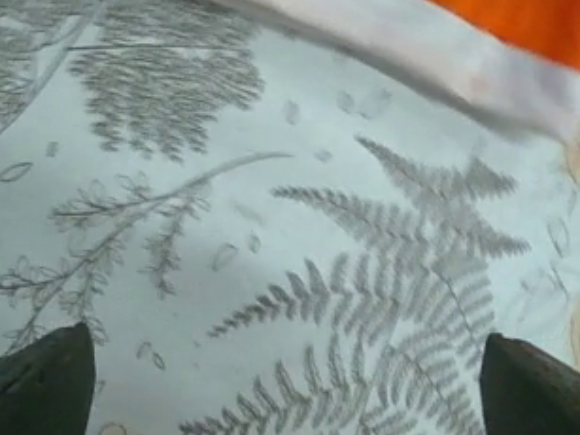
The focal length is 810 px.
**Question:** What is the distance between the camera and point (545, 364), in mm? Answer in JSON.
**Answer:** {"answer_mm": 121}

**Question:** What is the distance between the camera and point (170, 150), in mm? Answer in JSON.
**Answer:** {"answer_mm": 221}

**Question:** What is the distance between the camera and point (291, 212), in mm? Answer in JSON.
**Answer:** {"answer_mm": 228}

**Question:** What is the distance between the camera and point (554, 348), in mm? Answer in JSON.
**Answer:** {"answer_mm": 247}

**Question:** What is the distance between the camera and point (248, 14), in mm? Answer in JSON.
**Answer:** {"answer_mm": 221}

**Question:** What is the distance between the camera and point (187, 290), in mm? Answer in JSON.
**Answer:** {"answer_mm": 225}

